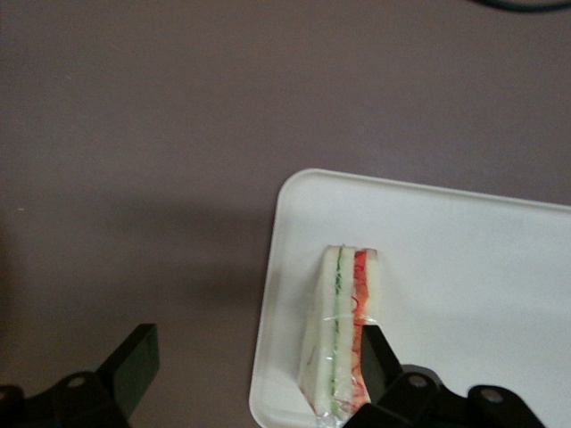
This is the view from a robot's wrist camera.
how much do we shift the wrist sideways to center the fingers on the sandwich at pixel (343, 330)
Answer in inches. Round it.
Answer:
Right 2 inches
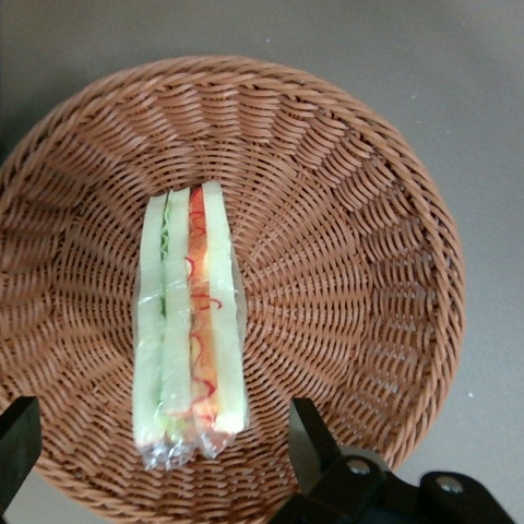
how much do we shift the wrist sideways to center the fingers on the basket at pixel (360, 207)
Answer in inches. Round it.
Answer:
Right 4 inches
